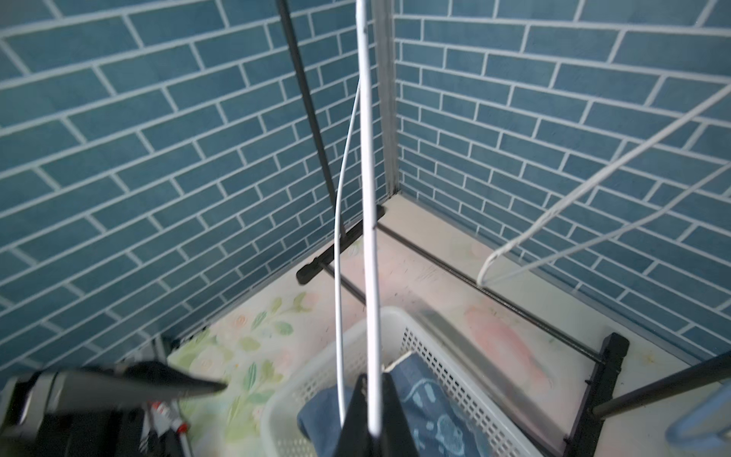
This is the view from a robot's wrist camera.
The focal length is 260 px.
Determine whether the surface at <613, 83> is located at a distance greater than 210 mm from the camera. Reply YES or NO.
YES

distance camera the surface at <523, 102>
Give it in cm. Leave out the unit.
46.6

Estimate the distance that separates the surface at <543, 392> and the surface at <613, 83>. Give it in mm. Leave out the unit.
463

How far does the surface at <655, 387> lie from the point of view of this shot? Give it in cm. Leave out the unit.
29.9

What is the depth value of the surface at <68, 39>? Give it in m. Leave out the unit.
0.317

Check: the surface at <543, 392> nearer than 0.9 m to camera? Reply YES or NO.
YES

